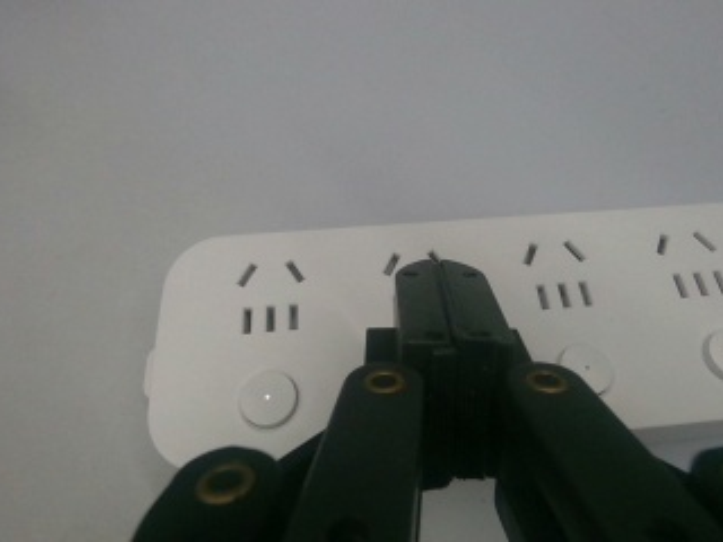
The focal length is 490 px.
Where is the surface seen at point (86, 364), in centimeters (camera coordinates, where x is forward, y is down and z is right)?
(16.4, 3.1, -9.0)

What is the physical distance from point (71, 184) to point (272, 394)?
134 mm

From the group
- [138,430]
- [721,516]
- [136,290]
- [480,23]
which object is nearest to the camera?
[721,516]

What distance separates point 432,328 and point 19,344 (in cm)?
15.6

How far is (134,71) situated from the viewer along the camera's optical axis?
0.228 meters

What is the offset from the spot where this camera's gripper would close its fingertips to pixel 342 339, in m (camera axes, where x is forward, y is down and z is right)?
(0.023, 0.012, -0.019)

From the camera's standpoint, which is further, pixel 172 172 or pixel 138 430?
pixel 172 172

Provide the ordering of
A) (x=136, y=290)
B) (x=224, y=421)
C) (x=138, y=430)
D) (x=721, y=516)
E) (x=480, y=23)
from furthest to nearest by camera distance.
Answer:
(x=480, y=23)
(x=136, y=290)
(x=138, y=430)
(x=224, y=421)
(x=721, y=516)

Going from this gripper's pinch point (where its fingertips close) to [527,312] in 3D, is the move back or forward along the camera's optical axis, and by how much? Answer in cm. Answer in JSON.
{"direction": "forward", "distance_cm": 2.5}

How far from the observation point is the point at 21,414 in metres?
0.157

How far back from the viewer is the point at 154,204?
0.634 feet

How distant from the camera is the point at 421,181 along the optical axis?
0.197 m

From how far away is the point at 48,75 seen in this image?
0.227 metres

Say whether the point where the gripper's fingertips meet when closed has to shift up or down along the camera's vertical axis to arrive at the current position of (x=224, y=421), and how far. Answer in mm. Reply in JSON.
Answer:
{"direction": "down", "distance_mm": 32}

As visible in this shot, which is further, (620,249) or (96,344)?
(96,344)

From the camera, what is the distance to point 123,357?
16.5 centimetres

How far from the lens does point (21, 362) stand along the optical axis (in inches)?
6.50

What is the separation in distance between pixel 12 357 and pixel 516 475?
0.169m

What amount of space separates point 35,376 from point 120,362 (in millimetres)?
27

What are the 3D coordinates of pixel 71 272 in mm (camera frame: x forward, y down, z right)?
(180, 0, -104)

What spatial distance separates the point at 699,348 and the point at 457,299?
3.65 inches

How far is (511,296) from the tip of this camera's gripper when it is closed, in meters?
0.040

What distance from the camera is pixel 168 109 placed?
21.7 cm

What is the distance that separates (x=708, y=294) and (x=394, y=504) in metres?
0.134

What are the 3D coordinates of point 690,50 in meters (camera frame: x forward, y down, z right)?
(0.232, -0.108, 0.161)

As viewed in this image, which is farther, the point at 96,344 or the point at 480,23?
the point at 480,23

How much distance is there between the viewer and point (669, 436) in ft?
0.446
